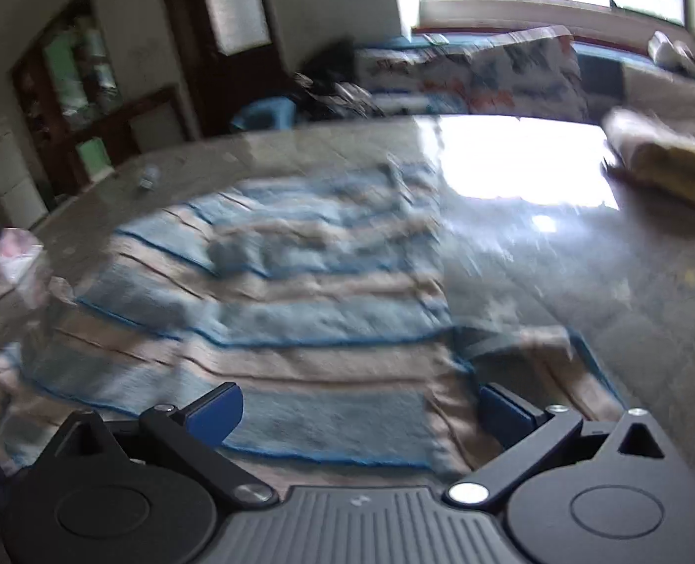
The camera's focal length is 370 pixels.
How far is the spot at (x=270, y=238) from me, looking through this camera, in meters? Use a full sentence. The spot at (x=270, y=238) has a depth from the camera of 0.30 m.
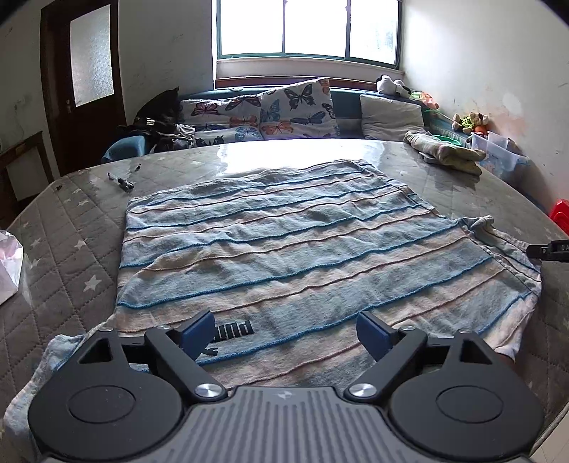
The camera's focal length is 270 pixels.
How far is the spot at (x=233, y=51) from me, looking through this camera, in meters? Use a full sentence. The spot at (x=233, y=51) has a depth from the camera of 2.11 m.
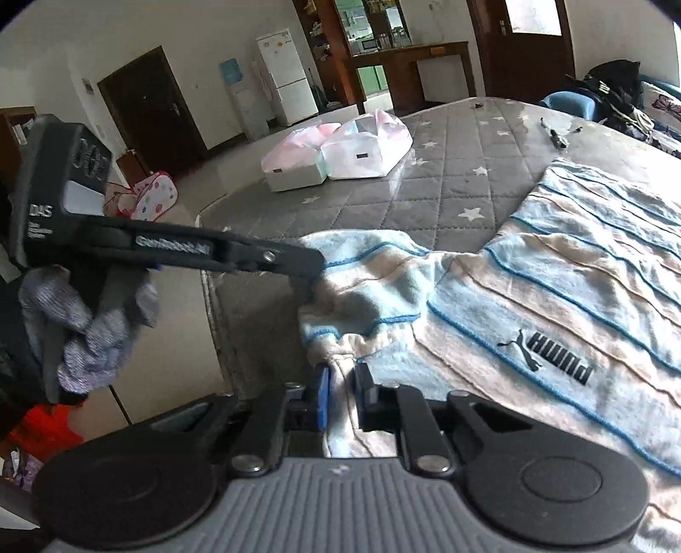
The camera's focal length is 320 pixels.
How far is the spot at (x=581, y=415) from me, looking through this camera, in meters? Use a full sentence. The spot at (x=581, y=415) has a depth from the camera of 0.12 m.
